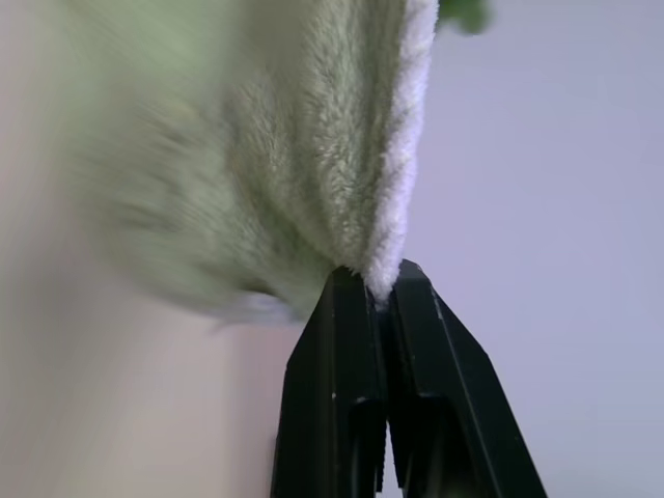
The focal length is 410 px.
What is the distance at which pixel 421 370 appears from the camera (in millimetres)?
63

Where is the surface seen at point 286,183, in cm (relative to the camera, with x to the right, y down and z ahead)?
(-0.9, -1.5, 9.5)

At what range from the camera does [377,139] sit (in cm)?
7.4

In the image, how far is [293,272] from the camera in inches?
3.98

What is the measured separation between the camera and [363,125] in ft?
0.253

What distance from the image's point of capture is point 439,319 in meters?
0.069

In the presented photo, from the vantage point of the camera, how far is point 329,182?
8.0cm

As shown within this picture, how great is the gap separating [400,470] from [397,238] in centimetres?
3.9

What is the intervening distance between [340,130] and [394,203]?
0.019 metres

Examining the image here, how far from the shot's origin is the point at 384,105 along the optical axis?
72mm

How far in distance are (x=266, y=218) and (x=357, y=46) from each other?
4.6 cm

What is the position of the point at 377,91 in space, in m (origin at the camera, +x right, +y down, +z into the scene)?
(0.009, -0.029, 0.074)

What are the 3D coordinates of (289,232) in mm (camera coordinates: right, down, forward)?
(-9, -4, 99)

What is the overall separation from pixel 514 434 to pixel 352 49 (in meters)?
0.071

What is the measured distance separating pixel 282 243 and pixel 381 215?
0.118 feet

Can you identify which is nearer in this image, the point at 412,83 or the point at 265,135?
the point at 412,83

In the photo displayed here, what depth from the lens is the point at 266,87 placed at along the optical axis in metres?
0.098

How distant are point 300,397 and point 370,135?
4.7 centimetres

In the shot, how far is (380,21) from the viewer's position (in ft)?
0.240
